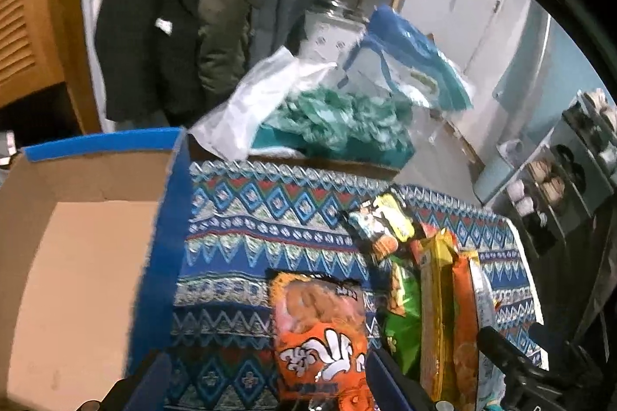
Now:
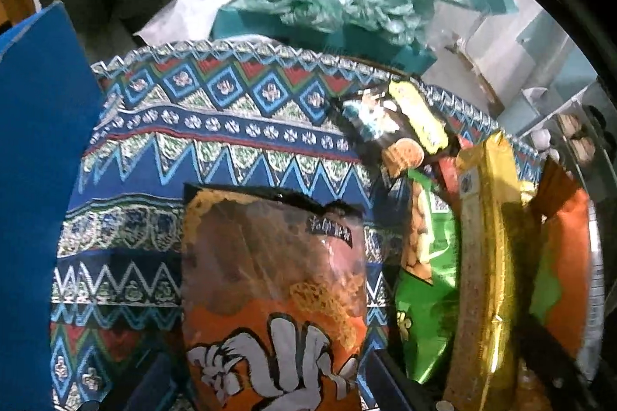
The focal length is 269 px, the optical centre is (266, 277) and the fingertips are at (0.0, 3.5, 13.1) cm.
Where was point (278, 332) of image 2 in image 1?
[329, 336]
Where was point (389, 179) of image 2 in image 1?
[377, 261]
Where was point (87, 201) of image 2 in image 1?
[201, 272]
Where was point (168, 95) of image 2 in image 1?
[245, 207]
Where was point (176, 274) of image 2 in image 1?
[263, 318]
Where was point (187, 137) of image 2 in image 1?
[261, 238]
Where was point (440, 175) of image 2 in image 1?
[410, 251]
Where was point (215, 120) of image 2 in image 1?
[275, 227]
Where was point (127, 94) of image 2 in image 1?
[216, 201]
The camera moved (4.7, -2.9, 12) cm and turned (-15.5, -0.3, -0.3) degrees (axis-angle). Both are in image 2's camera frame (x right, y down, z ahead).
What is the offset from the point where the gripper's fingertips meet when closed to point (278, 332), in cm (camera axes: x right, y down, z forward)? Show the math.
Match in image 1: (329, 336)
Lens distortion: small
With the camera's turn undone = (329, 336) rotated by (15.5, 0.3, 0.3) degrees = (329, 263)
Shift in y = 263 - 332 = -69 px
Pixels from centre = 263 - 277 = -14 px
Depth = (focal length · move down - pixels from centre · move ahead) / shift = (269 · (-2.9) - (-14) · 12) / (-69) = (-780.1 - (-168)) / (-69) = -612.1 / (-69) = 8.9 cm
Right of the camera = (x - centre x) · depth / focal length = (278 - 266) · 8.9 / 269 = 0.4 cm
Down from the camera = (y - centre y) · depth / focal length = (332 - 277) · 8.9 / 269 = 1.8 cm
From the fingertips = (right, down, depth) - fingertips = (0.4, 1.8, 8.9) - (0.0, 3.5, 13.1) = (0.4, -1.7, -4.2) cm
Is that point where the fingertips would close? no
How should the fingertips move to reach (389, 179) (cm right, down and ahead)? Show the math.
Match in image 1: (377, 261)
Lens distortion: too large to triangulate
Depth by eye ≈ 17.2 cm
Right of the camera ≈ 9.0 cm
Down from the camera ≈ -7.1 cm
From the fingertips = (right, down, depth) - fingertips = (9.0, -7.1, 17.2) - (0.0, 3.5, 13.1) = (9.0, -10.6, 4.1) cm
Is that point where the fingertips would close? no
